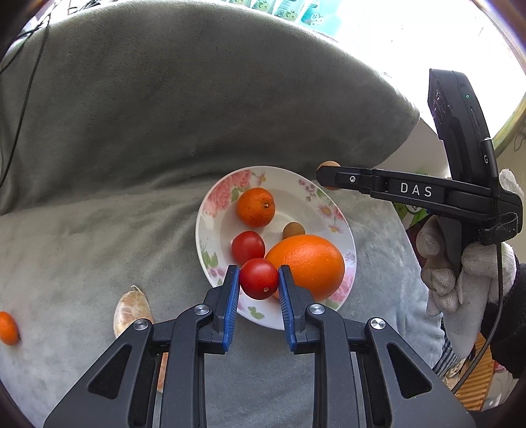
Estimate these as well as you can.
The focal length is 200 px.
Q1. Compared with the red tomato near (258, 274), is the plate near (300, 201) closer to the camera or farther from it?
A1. farther

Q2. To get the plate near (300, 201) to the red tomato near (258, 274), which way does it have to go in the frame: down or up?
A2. down

